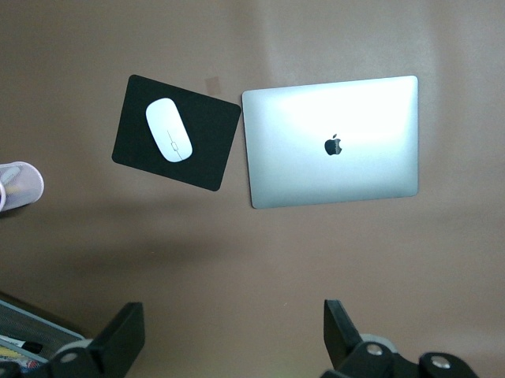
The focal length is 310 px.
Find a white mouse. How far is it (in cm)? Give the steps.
Pixel: (170, 130)
Endpoints: (156, 101), (180, 161)
Size in pixels = sqrt((180 - 156)**2 + (161 - 101)**2) = 65 px
Actual size ~ 11.1 cm
Distance from the camera = focal length * actual size / size in pixels = 310 * 11.1 / 65 = 52.9 cm
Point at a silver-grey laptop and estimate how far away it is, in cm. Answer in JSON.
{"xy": [331, 142], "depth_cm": 54.1}
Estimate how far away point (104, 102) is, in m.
0.544
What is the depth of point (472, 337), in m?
0.606
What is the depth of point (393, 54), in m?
0.519
